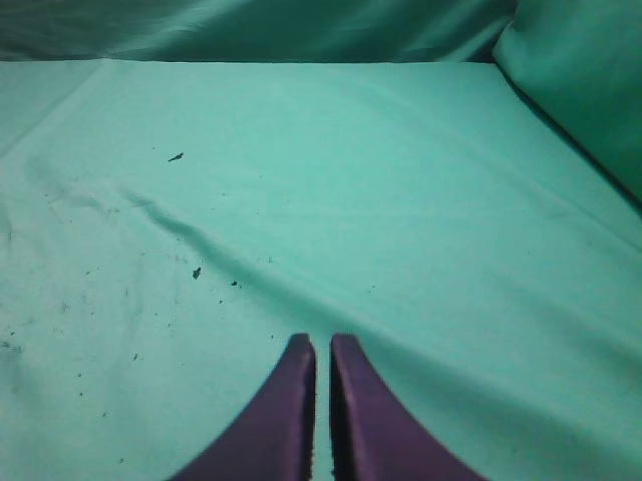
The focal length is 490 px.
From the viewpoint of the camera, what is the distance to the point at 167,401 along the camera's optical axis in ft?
0.840

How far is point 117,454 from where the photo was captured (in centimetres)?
23.4

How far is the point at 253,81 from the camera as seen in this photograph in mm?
594

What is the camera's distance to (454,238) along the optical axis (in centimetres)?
35.5

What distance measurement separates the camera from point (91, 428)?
0.804 ft

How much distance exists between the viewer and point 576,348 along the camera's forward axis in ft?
0.910

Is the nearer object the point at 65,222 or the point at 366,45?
the point at 65,222

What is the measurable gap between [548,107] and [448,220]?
21.6 centimetres

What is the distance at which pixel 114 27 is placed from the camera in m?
0.657

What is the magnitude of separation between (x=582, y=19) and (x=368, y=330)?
0.364m

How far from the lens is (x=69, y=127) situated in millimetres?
503

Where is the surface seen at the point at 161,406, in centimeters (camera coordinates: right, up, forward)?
(-8.3, -9.4, 25.3)

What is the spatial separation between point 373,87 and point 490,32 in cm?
18.7

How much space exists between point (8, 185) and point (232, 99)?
0.238 metres

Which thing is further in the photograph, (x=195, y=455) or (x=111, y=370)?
(x=111, y=370)

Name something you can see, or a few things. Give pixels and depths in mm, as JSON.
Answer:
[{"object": "raised wrinkle", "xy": [202, 235], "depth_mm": 362}]

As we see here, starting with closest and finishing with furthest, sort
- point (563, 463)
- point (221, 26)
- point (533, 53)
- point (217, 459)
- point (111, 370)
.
point (217, 459) < point (563, 463) < point (111, 370) < point (533, 53) < point (221, 26)

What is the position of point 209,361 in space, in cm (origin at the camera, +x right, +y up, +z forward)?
(-6.3, -7.7, 27.4)
